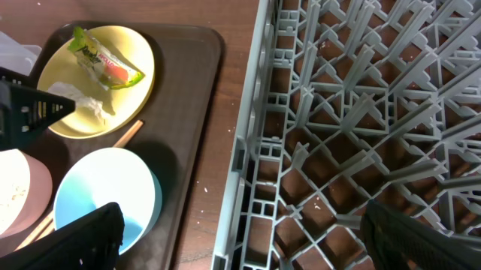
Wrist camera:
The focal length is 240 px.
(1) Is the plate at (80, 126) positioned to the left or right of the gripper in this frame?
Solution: I'm going with left.
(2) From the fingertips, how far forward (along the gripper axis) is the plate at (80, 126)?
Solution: 24.9 cm forward.
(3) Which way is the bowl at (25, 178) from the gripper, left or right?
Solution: Going by the photo, left.
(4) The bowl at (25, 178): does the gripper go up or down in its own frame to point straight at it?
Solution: To aim directly at the bowl at (25, 178), the end effector must shift, in its own frame, down.
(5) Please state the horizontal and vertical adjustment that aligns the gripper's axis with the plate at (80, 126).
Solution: Move the gripper 22.9 cm left and 6.4 cm down.
